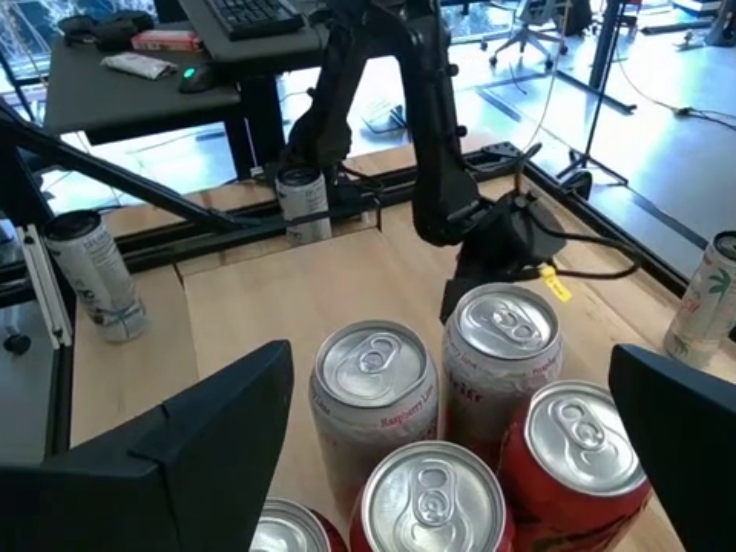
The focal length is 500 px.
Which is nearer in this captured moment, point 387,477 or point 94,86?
point 387,477

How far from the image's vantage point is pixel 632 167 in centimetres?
250.3

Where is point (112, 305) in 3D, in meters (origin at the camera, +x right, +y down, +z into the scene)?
(-0.288, 0.034, 0.593)

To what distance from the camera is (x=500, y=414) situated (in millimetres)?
253

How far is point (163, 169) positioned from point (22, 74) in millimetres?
1025

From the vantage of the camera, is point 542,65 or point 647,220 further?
point 542,65

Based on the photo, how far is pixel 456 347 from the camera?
0.25m

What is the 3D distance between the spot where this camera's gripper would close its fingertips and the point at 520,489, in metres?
0.12

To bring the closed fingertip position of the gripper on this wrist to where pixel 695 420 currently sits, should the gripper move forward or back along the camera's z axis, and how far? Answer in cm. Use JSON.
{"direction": "back", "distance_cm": 3.3}

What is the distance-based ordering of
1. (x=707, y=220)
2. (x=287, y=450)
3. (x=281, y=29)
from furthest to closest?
(x=707, y=220) > (x=281, y=29) > (x=287, y=450)

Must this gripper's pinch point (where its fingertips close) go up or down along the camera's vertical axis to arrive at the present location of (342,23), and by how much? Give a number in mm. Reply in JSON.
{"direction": "up", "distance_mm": 276}

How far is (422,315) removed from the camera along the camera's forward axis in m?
0.43

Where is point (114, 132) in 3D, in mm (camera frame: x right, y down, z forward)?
(-489, -278, 1010)

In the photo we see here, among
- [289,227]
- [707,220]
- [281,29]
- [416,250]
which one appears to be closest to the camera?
[289,227]

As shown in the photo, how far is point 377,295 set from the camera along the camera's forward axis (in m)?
0.45

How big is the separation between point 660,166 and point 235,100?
234.1 cm

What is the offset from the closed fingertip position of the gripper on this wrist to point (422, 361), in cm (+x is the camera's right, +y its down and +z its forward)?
(0.6, 2.3, 13.5)

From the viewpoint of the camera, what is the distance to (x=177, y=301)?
2.229 ft

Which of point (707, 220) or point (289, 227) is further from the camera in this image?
point (707, 220)

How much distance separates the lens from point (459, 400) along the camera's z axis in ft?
0.86

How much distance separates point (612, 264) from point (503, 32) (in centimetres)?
366.8

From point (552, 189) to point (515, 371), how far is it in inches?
25.76

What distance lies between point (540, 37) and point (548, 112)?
3.613ft

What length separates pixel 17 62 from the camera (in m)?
2.84

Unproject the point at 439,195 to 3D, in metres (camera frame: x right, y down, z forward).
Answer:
(0.077, -0.086, 0.524)

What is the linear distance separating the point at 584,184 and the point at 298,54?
629mm

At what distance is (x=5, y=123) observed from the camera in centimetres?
56.7
